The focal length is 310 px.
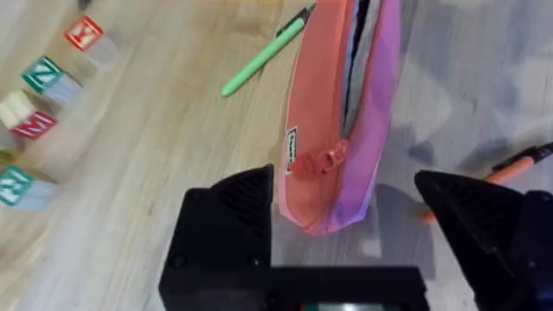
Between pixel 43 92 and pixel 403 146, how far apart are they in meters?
0.340

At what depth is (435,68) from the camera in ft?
1.047

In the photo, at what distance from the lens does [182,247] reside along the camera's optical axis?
138mm

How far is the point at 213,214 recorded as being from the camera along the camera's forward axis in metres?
0.152

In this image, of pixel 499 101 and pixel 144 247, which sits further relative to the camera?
pixel 499 101

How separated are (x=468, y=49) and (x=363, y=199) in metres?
0.206

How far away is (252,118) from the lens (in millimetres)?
310

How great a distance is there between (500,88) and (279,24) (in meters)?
0.232

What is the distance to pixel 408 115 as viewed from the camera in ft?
1.007

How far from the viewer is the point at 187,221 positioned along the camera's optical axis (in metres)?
0.150

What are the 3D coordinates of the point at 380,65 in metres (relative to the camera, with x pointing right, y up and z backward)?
(0.075, 0.066, -0.222)

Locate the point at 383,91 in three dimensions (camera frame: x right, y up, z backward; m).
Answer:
(0.080, 0.050, -0.231)

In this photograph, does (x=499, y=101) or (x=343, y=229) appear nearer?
(x=343, y=229)

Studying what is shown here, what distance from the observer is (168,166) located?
0.301 m

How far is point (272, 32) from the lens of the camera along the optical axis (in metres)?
0.334

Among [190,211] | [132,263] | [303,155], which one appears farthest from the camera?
[132,263]

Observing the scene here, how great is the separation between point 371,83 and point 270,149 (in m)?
0.119
